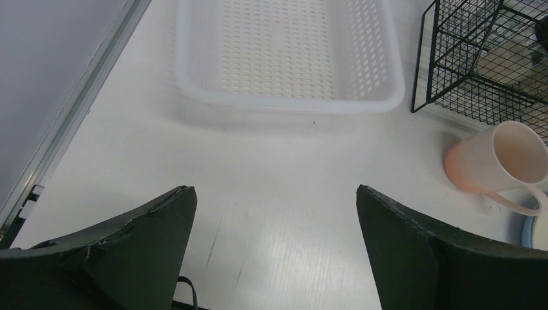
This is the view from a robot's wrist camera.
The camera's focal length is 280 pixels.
Input: To get the pink ceramic mug over to the translucent white perforated plastic tray located at (x=301, y=55), would it have to go right or left in the image?
Output: left
Input: In the image, does the pink ceramic mug appear up or down from the translucent white perforated plastic tray located at (x=301, y=55)?
Output: down
